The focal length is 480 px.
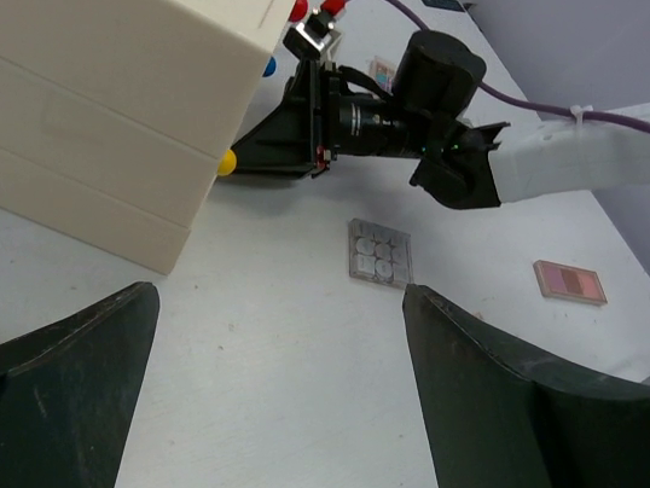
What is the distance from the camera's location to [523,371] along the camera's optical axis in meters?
0.082

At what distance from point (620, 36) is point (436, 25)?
0.282 meters

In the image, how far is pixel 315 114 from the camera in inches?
16.62

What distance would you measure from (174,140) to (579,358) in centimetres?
53.4

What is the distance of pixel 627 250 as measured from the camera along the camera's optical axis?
739 millimetres

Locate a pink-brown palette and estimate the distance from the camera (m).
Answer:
(570, 282), 0.626 m

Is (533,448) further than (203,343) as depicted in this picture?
No

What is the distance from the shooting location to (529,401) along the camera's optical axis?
71 millimetres

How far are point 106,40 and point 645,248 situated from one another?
84.5 centimetres

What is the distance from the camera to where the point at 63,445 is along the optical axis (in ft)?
0.293

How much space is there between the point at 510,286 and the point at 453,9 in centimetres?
56.5

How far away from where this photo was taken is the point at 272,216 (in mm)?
464

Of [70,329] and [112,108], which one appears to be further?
[112,108]

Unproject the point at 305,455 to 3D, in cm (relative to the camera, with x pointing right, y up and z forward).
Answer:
(-1.6, -16.6, 37.0)

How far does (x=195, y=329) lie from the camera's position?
377mm

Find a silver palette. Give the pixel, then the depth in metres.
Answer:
[379, 250], 0.493 metres

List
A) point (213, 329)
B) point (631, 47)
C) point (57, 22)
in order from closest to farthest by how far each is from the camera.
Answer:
1. point (57, 22)
2. point (213, 329)
3. point (631, 47)

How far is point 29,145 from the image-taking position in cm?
27.3

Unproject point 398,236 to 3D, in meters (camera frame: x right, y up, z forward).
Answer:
(0.078, 0.008, 0.515)
